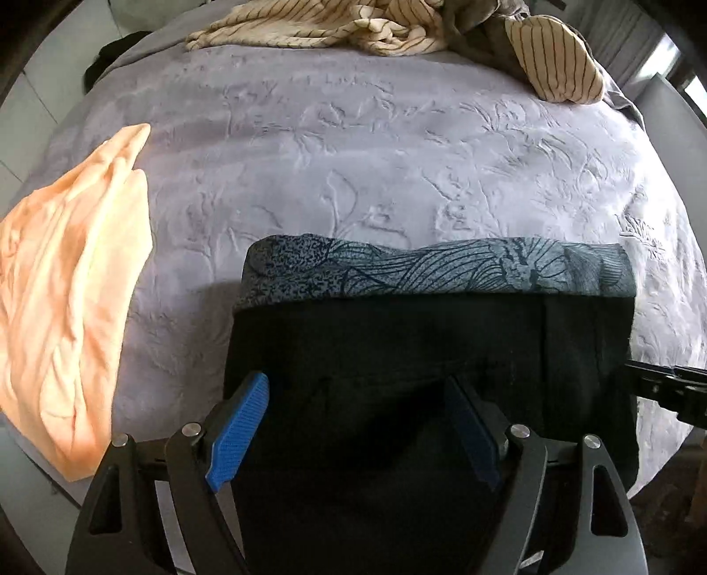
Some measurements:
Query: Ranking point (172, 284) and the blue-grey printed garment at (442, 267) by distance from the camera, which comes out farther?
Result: point (172, 284)
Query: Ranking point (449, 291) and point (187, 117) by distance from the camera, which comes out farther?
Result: point (187, 117)
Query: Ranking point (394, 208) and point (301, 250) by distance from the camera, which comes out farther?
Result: point (394, 208)
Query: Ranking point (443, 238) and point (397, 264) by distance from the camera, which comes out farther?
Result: point (443, 238)
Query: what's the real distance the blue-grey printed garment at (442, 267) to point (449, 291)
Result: ~1.1 cm
